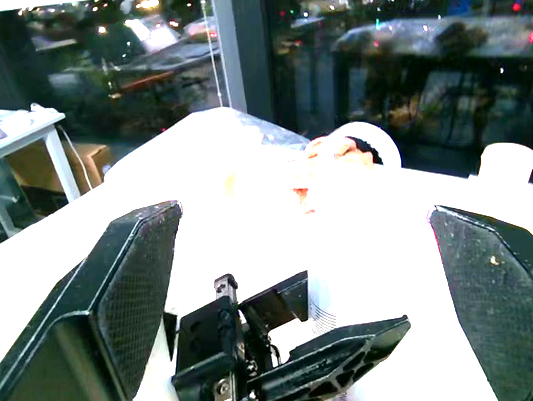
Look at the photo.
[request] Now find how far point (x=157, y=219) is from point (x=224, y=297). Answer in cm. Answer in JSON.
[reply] {"answer_cm": 11.6}
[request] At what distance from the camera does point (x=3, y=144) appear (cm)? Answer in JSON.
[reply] {"answer_cm": 114.8}
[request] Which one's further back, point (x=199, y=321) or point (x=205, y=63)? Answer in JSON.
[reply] {"answer": "point (x=205, y=63)"}
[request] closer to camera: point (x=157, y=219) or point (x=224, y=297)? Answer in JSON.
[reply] {"answer": "point (x=157, y=219)"}
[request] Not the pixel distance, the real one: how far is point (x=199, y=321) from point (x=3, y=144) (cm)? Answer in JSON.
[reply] {"answer_cm": 130.1}
